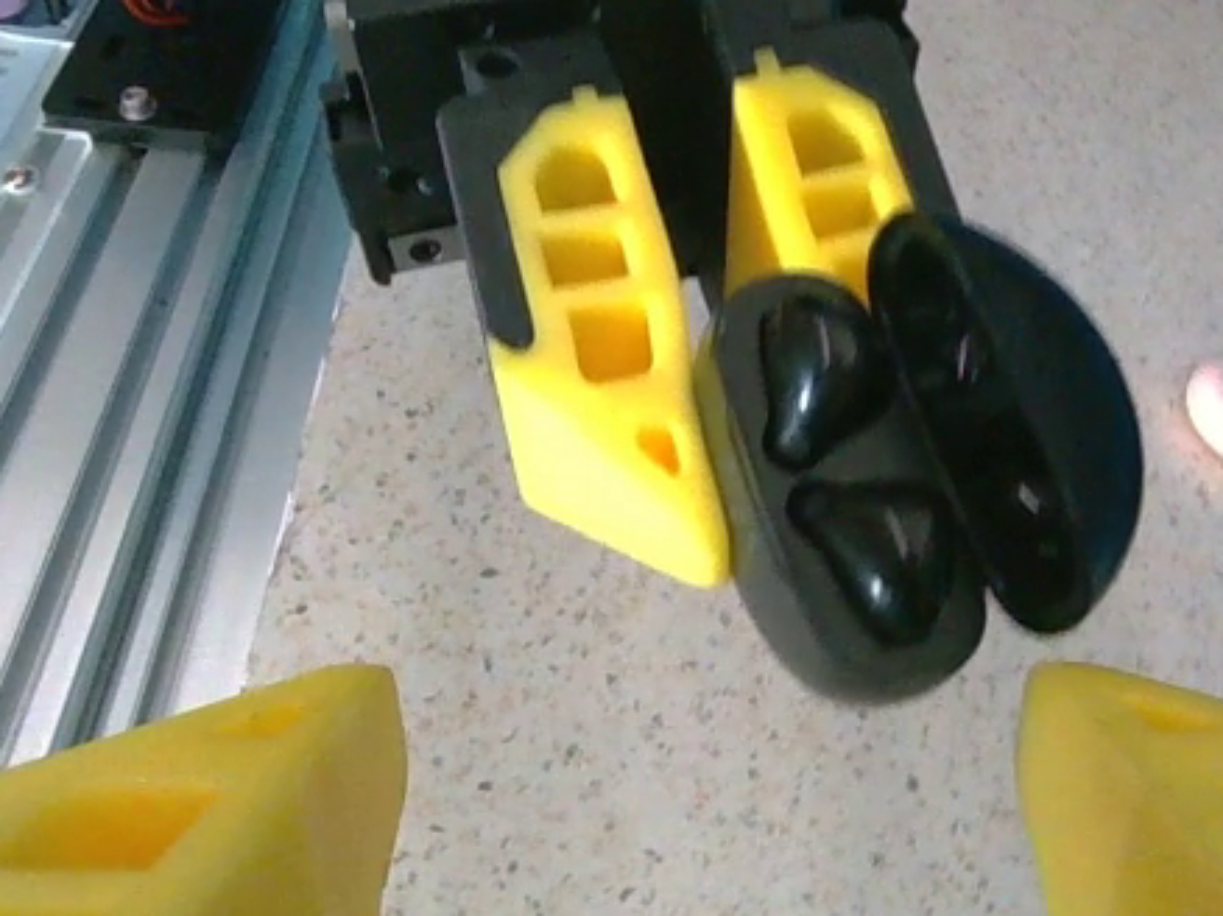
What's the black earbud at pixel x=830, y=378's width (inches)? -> Maybe 0.5 in.
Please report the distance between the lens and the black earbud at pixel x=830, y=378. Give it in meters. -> About 0.118 m from the camera.
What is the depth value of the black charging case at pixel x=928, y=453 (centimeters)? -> I'd estimate 12.2 cm.
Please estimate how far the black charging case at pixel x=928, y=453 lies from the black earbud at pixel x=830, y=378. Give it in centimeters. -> Around 1.5 cm, point to point.
